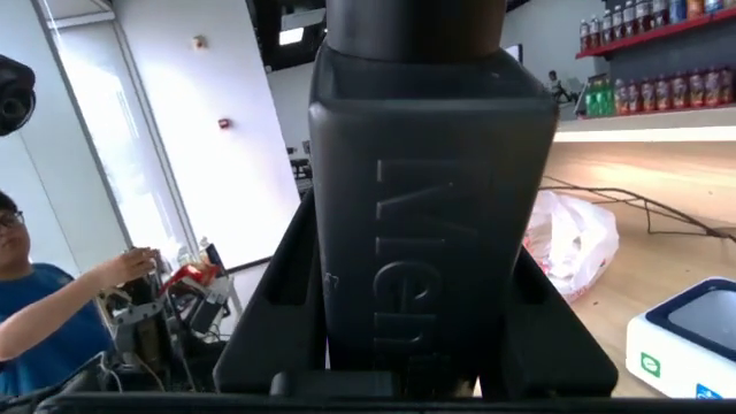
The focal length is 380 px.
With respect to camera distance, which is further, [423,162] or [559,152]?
[559,152]

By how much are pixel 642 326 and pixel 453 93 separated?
1.243ft

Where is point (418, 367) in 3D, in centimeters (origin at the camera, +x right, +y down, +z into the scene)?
(1.1, 3.5, 8.2)

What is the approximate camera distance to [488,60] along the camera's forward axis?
0.206 feet

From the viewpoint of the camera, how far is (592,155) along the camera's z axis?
831mm

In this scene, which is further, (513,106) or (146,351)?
(146,351)

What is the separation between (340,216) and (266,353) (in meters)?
0.030

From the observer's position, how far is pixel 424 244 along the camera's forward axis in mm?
65

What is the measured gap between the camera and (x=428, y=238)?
0.064 metres

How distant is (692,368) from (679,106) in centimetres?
205.3

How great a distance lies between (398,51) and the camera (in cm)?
5.9

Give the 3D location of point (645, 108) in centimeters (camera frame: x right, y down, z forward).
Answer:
(145.9, -51.8, 195.1)

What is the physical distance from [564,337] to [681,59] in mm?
2541

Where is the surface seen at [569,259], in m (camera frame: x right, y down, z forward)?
(0.303, 0.079, 0.560)

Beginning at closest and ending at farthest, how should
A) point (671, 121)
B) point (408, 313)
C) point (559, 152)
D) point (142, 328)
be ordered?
point (408, 313), point (142, 328), point (671, 121), point (559, 152)

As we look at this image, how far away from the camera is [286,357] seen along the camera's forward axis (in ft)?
0.223

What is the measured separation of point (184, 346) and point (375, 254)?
46.3 centimetres

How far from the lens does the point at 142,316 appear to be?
418 millimetres

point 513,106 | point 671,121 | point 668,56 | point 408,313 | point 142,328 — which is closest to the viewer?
point 513,106

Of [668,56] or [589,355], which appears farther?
[668,56]

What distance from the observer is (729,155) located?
0.566m

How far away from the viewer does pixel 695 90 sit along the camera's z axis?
173.0 cm

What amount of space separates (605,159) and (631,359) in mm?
584
